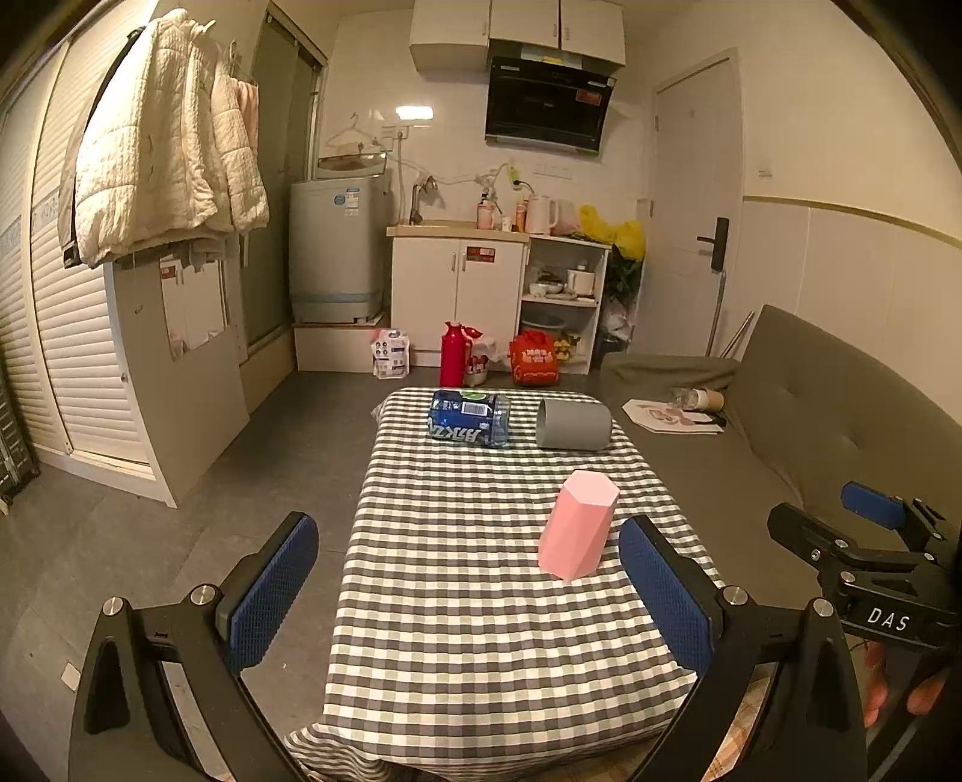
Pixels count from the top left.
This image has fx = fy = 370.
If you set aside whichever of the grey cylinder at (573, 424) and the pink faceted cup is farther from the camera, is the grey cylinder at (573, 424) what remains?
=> no
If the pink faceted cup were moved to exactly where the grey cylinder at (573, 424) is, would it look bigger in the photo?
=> no
